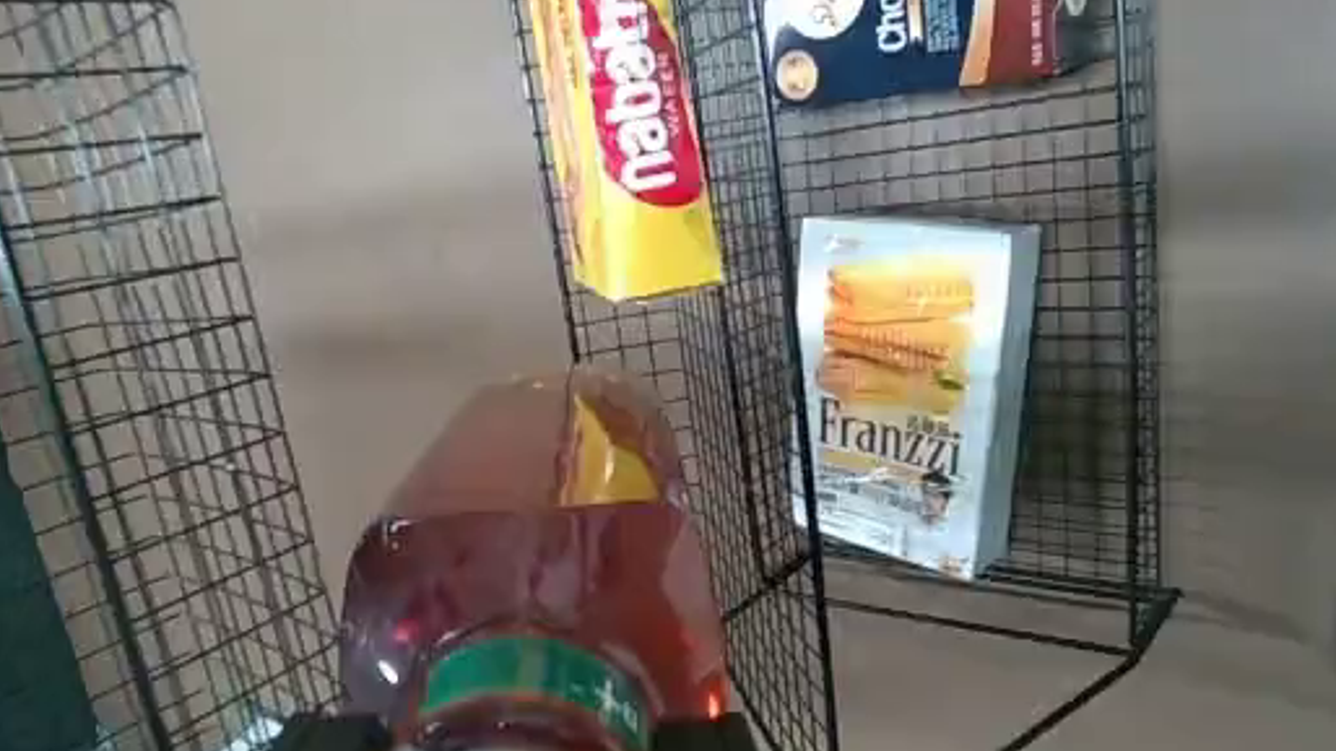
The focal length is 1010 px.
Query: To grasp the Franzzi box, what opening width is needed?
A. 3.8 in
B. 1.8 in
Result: A
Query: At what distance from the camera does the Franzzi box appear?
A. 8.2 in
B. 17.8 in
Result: B
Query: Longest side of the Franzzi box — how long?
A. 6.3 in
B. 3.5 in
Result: A
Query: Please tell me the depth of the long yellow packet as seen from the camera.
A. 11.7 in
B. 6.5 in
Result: A
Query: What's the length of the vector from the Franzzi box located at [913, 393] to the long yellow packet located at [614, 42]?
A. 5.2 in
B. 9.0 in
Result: B
